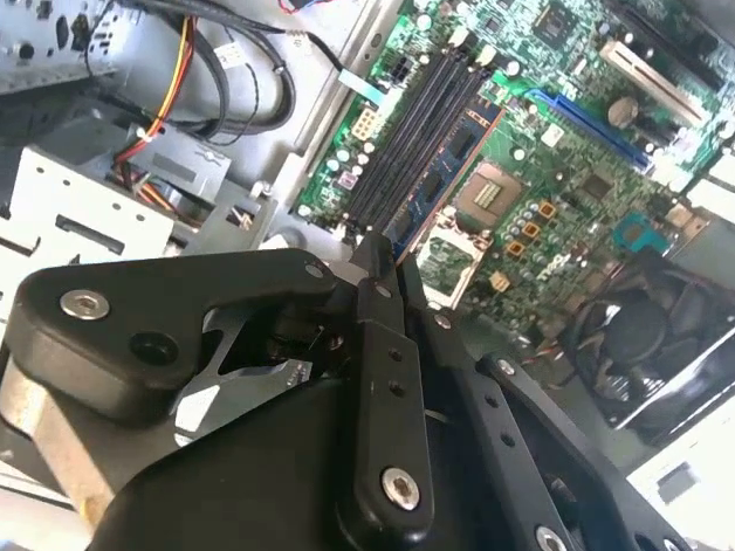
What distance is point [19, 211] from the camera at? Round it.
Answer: About 19 cm.
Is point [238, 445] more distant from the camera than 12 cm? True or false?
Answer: false
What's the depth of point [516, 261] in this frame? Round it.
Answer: It's about 37 cm away.
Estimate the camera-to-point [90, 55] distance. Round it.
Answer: Looks like 28 cm.
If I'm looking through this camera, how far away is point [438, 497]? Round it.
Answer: Roughly 7 cm.
